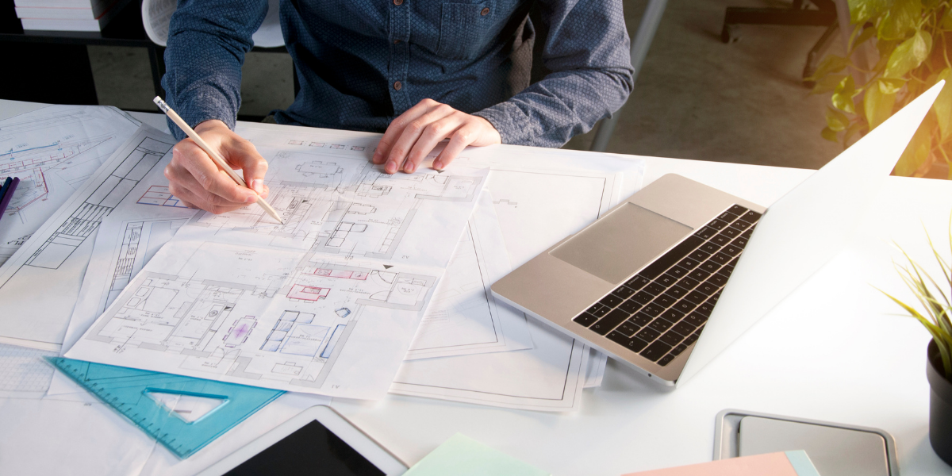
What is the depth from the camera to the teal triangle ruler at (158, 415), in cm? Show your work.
Edges: (45, 357), (283, 393)
Physical size across the line of sight ~ 20.5 cm
Size in the image = sqrt((283 - 45)**2 + (393 - 357)**2) = 241 px
Focal length ~ 620 px
Depth = focal length * physical size / size in the image = 620 * 20.5 / 241 = 52.7 cm
